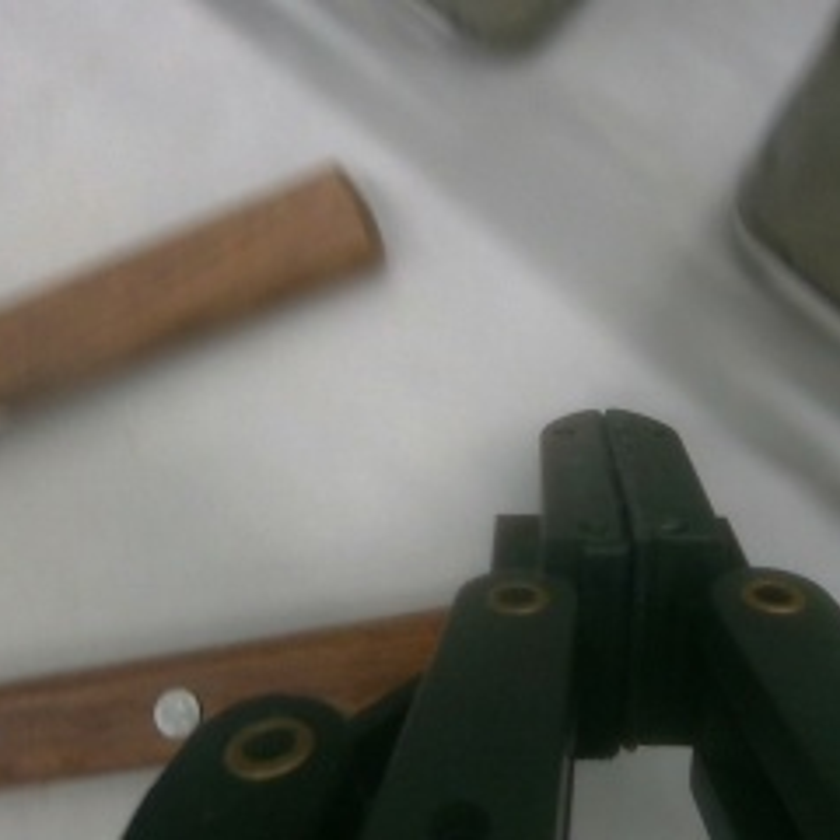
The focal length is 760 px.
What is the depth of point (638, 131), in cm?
12.5
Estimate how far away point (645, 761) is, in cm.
10.7
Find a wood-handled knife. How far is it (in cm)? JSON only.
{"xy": [106, 719], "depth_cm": 10.2}
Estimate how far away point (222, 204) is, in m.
0.121
